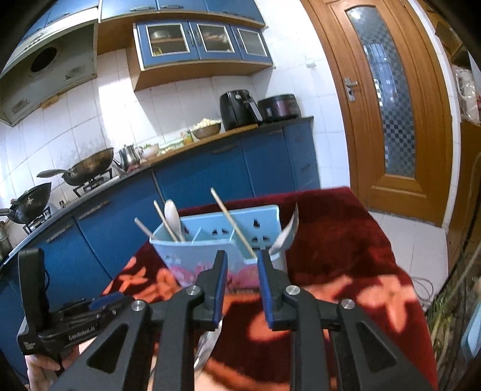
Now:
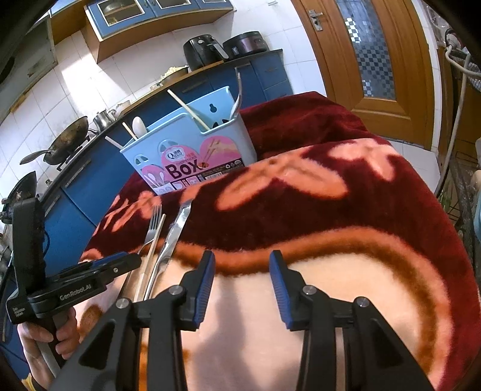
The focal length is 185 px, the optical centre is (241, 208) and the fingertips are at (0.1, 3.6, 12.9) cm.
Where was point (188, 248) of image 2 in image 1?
[220, 367]
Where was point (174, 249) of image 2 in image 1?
[206, 364]
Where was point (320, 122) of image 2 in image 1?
[353, 247]
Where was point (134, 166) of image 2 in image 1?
[163, 259]
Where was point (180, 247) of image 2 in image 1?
[212, 364]
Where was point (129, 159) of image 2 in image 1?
[159, 252]
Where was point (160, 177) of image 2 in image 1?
[190, 279]
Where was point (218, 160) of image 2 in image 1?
[253, 283]
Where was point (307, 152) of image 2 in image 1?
[339, 293]
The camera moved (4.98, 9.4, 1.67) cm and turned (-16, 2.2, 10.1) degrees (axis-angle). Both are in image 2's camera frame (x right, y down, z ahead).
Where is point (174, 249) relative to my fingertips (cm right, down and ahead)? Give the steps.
Same point in image 1: (206, 364)
Lens distortion: large, but it mostly cancels out here
Without the rotation = (206, 364) rotated by (16, -2.2, -10.1) degrees = (224, 295)
Parallax in x = 224 - 174 = 50 px
Pixels from centre = 224 - 241 = -17 px
Depth = (focal length * move right - pixels from centre * move ahead) / parallax = (185 * 4.98 - (-17) * 1.67) / 50 = (921.3 - (-28.39)) / 50 = 949.69 / 50 = 19.0 cm
Right of the camera: about -7.3 cm
Down from the camera: about 4.5 cm
From the fingertips = (right, down, depth) - fingertips = (-7.3, 4.5, 19.0) - (0.1, 3.6, 12.9) = (-7.4, 0.9, 6.1) cm
Between the fingers? no
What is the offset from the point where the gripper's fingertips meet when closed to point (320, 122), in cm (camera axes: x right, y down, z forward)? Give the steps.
Same point in image 1: (353, 247)
Lens distortion: too large to triangulate
Estimated depth: about 25.0 cm
Right of the camera: about 12.4 cm
Down from the camera: about -13.6 cm
From the fingertips = (right, down, depth) - fingertips = (12.4, -13.6, 25.0) - (0.1, 3.6, 12.9) = (12.3, -17.2, 12.1) cm
Between the fingers? no
